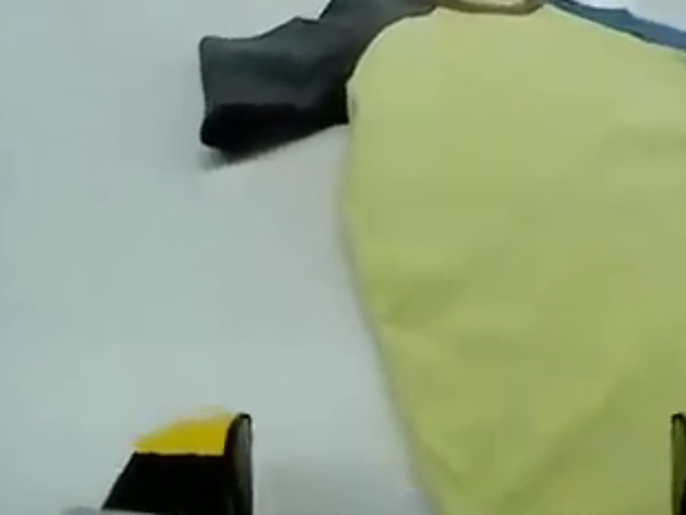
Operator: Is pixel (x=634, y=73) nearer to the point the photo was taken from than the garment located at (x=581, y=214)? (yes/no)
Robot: No.
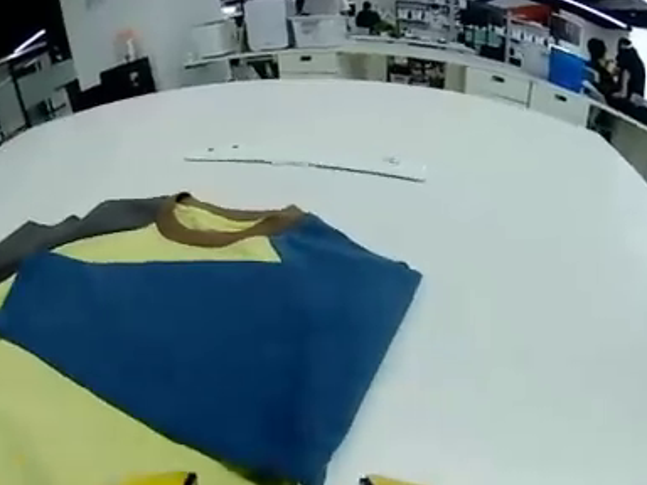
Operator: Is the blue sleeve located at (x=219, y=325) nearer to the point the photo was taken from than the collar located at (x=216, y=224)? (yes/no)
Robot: Yes.
